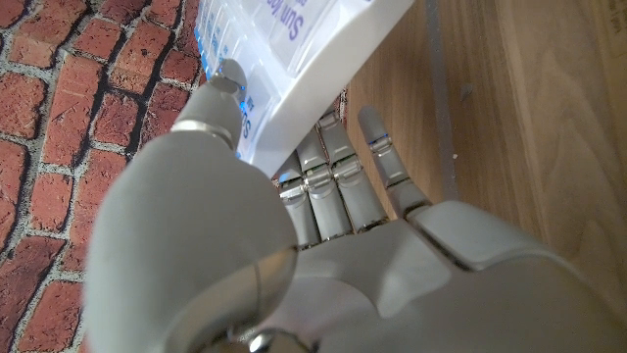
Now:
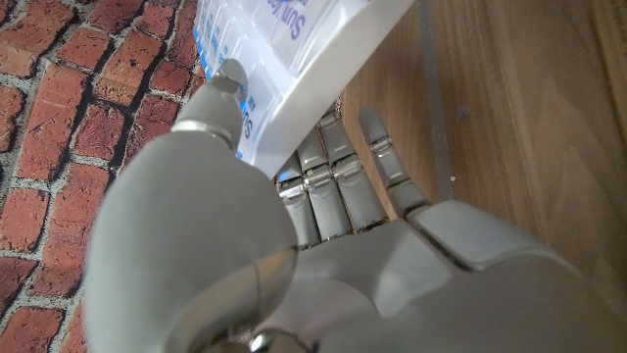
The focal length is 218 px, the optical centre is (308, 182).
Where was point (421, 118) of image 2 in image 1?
[425, 99]
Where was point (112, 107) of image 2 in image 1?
[126, 95]
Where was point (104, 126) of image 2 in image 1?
[120, 114]
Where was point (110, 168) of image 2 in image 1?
[126, 153]
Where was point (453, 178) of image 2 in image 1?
[455, 156]
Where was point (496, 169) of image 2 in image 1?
[496, 144]
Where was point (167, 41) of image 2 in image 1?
[175, 30]
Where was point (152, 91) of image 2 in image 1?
[163, 80]
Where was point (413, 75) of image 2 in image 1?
[418, 56]
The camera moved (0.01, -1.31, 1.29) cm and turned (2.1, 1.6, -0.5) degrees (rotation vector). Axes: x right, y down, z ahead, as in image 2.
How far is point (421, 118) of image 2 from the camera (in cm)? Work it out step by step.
Same point in image 1: (425, 99)
Lens distortion: small, but non-square pixels can throw off triangulation
Depth ≈ 30.0 cm
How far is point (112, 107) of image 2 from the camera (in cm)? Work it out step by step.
Same point in image 1: (126, 95)
Lens distortion: small, but non-square pixels can throw off triangulation
Depth ≈ 38.2 cm
